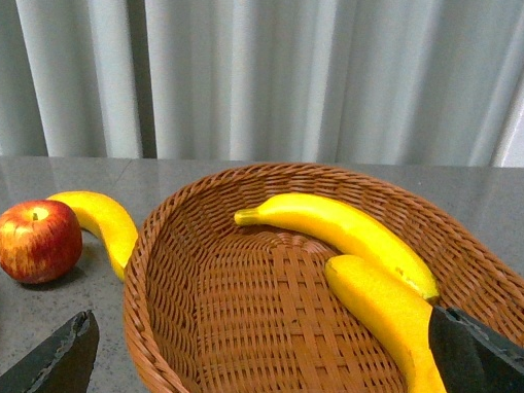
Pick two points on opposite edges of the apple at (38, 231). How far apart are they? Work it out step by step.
Physical size ≈ 7.4 cm
Opposite edges: (38, 200), (38, 283)
Size in pixels = 283 - 200 = 83 px
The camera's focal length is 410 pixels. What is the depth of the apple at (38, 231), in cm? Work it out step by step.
Depth = focal length * physical size / size in pixels = 410 * 7.4 / 83 = 36.6 cm
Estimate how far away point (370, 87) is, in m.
0.60
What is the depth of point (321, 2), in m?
0.54
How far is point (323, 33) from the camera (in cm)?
55.6
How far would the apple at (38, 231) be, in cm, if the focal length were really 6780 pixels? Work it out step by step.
Depth = focal length * physical size / size in pixels = 6780 * 7.4 / 83 = 604.5 cm
